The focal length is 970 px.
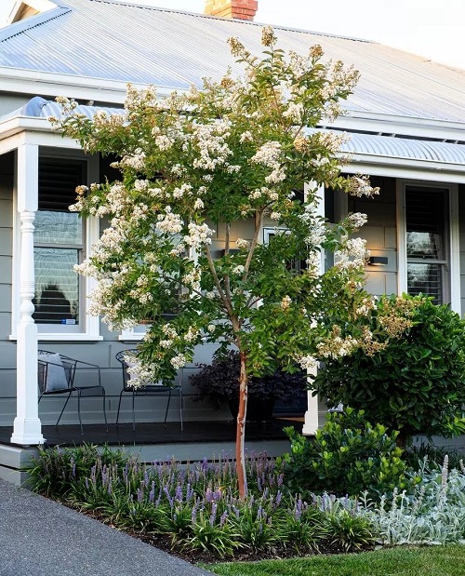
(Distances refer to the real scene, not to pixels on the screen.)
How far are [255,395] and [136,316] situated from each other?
11.6 feet

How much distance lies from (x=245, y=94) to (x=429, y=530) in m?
3.25

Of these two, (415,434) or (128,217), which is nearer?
(128,217)

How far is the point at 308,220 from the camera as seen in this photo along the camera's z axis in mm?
6961

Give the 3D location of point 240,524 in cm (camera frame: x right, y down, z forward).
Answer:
(5, 153, 629)

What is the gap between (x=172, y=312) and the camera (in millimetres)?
7059

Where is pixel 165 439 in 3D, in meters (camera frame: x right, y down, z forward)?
(-0.59, 1.32, 8.47)

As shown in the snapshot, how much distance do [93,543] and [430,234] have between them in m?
7.27

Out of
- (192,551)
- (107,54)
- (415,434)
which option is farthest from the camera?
(107,54)

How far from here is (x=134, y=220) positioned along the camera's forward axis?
21.4 ft

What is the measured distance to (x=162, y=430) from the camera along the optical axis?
373 inches

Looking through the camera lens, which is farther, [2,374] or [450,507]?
[2,374]

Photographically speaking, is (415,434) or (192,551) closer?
(192,551)

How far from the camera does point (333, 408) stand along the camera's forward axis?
852cm

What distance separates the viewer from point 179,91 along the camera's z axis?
32.6ft

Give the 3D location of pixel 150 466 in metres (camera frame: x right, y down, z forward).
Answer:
(-0.67, 1.46, 7.97)

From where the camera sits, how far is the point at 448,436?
809 cm

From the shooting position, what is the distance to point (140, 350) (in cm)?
681

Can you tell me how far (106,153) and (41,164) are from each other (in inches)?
134

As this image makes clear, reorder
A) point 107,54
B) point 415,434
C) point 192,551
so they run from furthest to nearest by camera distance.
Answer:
point 107,54, point 415,434, point 192,551

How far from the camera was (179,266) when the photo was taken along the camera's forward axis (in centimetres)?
668

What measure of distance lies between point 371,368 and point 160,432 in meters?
2.41

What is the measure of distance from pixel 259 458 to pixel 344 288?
8.06 ft
